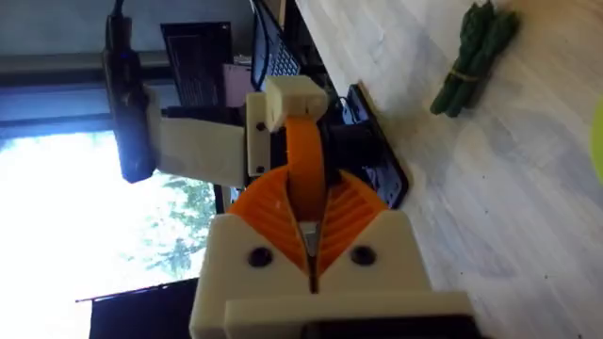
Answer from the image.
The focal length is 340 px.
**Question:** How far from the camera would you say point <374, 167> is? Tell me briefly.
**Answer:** Close to 521 mm.

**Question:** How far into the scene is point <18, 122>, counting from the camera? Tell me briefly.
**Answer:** I'd say 2654 mm.

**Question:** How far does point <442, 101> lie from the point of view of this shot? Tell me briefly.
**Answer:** Point <442, 101> sits about 332 mm away.

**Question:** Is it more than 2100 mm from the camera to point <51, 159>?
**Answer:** yep

